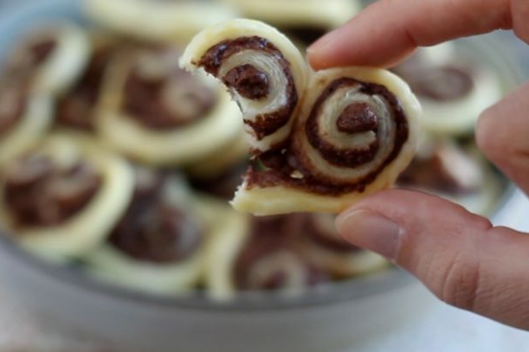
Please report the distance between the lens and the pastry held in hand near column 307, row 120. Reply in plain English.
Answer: Maybe 25.1 centimetres.
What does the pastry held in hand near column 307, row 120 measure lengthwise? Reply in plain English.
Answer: close to 5.0 centimetres
